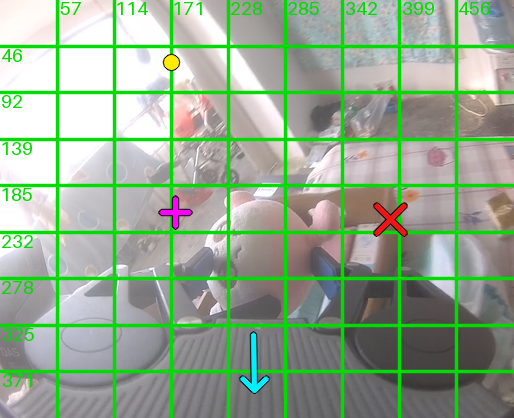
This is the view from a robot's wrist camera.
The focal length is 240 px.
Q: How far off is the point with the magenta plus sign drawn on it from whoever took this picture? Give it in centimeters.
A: 224.4
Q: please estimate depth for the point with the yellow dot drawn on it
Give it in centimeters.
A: 224.1
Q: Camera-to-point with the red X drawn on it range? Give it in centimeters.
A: 33.4
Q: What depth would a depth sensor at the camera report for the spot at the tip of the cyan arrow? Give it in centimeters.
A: 3.6
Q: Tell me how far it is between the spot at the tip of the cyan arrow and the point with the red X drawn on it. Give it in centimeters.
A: 36.0
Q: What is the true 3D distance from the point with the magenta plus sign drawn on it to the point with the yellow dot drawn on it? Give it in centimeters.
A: 164.6
